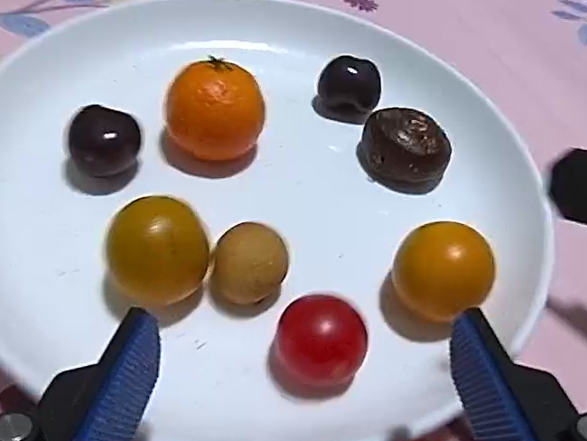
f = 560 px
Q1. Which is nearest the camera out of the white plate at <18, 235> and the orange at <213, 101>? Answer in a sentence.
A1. Of the white plate at <18, 235> and the orange at <213, 101>, the shallower in depth is the white plate.

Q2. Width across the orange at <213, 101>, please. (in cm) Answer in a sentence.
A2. From the image, the width of the orange at <213, 101> is estimated at 4.3 cm.

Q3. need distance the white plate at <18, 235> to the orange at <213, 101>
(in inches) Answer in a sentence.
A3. From the white plate at <18, 235> to the orange at <213, 101> it is 3.8 in.

